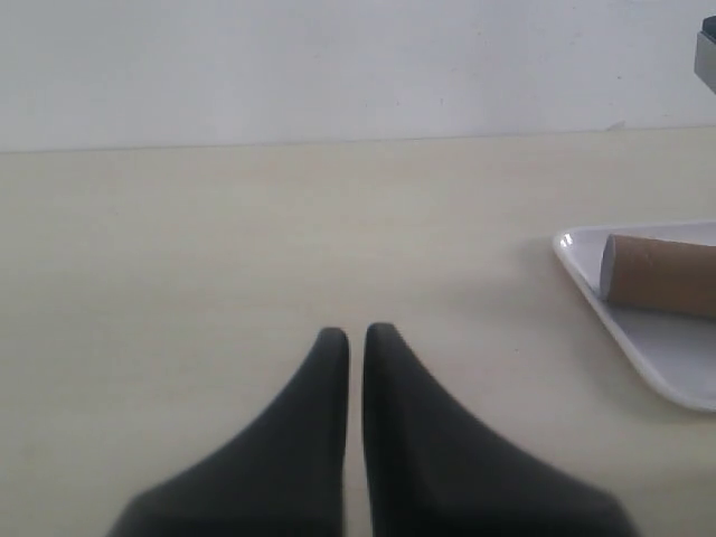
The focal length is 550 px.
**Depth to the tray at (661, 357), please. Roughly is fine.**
Looks like 36 cm.

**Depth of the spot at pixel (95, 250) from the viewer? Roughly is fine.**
Looks like 49 cm.

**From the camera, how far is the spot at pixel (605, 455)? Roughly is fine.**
It's roughly 30 cm from the lens.

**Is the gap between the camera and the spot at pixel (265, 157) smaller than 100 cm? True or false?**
true

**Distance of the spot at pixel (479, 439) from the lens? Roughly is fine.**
7 cm or so.

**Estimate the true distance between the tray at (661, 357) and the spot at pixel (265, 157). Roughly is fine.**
46 cm or so.

